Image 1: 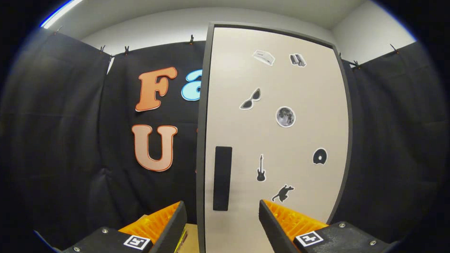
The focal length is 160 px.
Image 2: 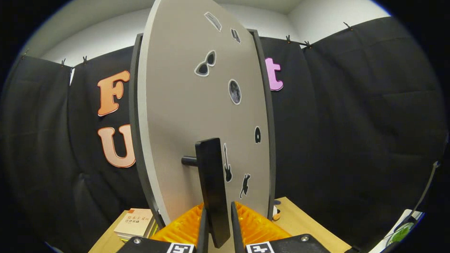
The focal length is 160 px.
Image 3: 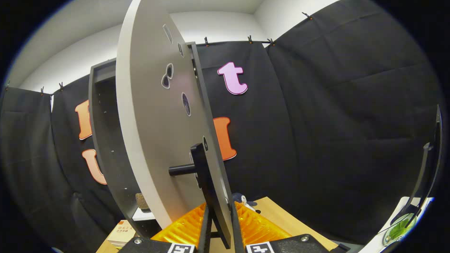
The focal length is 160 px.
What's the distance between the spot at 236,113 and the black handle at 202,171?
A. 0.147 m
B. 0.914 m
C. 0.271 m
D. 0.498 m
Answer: B
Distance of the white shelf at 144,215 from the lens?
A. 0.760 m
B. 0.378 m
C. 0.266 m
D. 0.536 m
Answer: B
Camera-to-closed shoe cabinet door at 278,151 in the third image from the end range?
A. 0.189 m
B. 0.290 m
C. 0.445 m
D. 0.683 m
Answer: B
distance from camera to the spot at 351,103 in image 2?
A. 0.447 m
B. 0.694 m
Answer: B
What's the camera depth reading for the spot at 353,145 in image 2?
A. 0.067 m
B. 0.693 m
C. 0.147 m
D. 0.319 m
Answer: B
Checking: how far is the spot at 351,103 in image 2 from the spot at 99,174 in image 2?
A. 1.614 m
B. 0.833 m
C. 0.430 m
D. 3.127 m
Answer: A
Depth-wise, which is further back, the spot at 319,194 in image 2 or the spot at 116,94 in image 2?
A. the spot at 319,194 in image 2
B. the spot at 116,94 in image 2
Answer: A
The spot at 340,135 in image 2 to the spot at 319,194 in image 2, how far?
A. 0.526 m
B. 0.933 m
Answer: A
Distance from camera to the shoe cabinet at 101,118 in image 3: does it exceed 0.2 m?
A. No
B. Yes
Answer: B
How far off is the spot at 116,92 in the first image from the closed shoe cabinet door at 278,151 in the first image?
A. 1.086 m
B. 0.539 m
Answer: A
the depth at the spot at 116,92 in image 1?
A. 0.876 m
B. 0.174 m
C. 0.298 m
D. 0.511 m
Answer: A
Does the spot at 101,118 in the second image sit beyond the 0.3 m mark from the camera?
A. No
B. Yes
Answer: B
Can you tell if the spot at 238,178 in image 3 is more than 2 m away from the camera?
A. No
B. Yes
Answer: A
